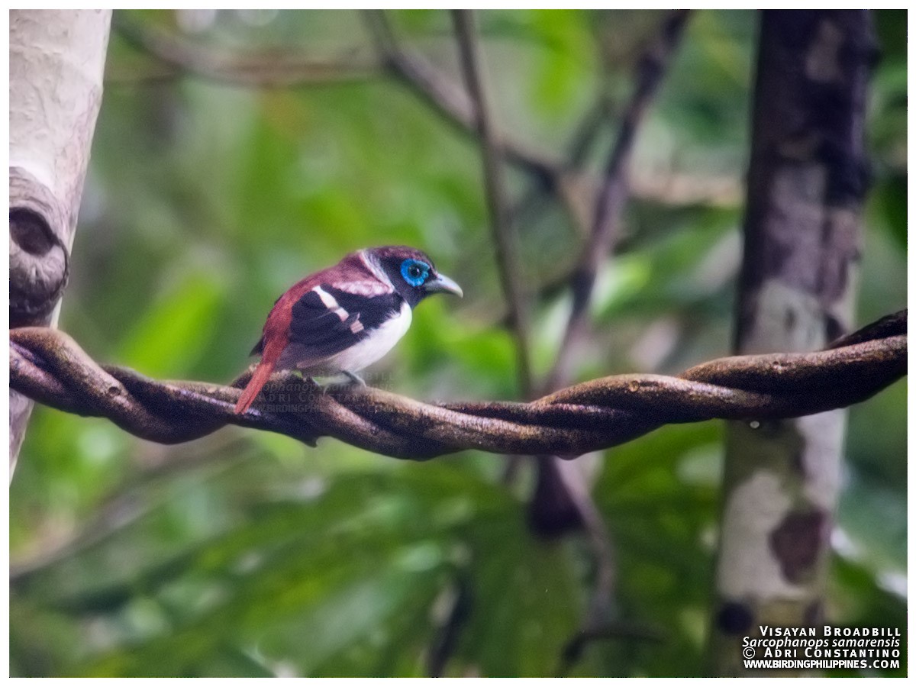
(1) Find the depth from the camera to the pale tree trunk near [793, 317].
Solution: 105.9cm or so.
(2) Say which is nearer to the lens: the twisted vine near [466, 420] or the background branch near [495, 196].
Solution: I'd say the twisted vine.
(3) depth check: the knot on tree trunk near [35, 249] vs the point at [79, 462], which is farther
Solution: The point at [79, 462] is the more distant one.
